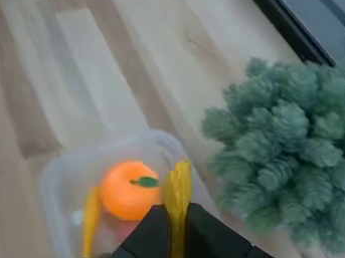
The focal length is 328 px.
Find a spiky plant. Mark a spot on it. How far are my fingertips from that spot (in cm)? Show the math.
Where the fingertips would meet: at (176, 216), depth ≈ 10.9 cm
Spiky plant: at (309, 154), depth ≈ 20.7 cm
Forward = object depth - fingertip depth = 20.7 - 10.9 = 9.8 cm
Right of the fingertips ≈ 9.4 cm
Down from the fingertips ≈ -2.3 cm
Distance = sqrt(forward^2 + right^2 + down^2) = sqrt(9.8^2 + 9.4^2 + (-2.3)^2) = 13.8 cm
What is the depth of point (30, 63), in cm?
37.0
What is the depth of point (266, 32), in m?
0.44
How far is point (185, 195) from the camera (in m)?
0.10
